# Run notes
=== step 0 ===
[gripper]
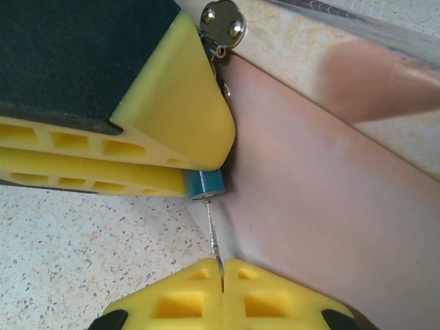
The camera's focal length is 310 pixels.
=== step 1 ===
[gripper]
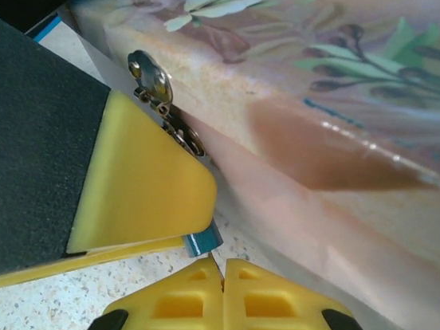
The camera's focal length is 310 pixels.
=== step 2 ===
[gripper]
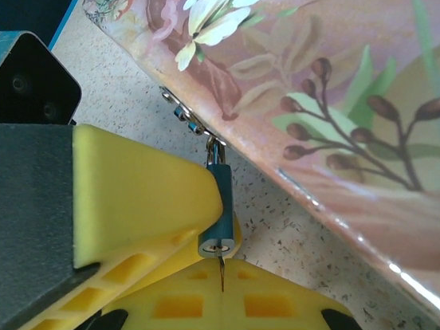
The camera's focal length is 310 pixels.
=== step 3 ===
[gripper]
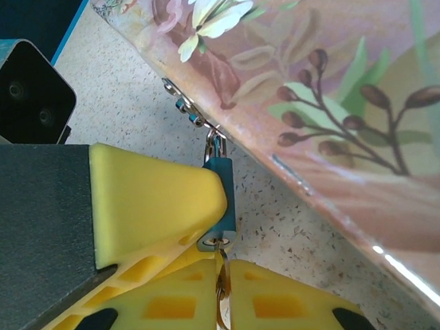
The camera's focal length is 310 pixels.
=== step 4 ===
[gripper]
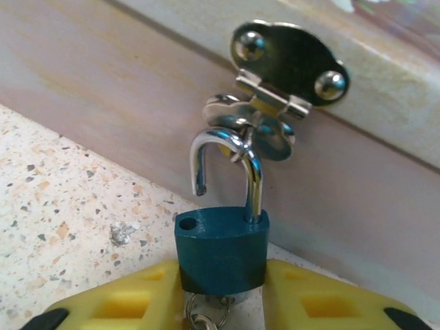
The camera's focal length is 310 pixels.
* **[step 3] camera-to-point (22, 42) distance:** 125 mm
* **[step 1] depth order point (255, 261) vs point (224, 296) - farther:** Point (255, 261)
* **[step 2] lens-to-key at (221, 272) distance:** 81 mm
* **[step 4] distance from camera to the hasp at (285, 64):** 59 mm
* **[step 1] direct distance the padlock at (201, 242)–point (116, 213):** 30 mm
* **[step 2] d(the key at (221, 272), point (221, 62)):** 53 mm
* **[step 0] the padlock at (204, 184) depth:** 90 mm
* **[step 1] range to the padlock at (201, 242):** 87 mm
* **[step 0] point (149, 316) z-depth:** 63 mm
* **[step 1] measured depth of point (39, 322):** 196 mm
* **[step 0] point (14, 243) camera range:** 240 mm
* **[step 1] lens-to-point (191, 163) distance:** 83 mm
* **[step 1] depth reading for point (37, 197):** 60 mm
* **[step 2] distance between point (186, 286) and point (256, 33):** 61 mm
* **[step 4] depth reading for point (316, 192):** 88 mm
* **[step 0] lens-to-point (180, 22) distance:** 76 mm
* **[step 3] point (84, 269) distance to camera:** 69 mm
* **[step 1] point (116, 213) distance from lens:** 65 mm
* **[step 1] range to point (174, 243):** 95 mm
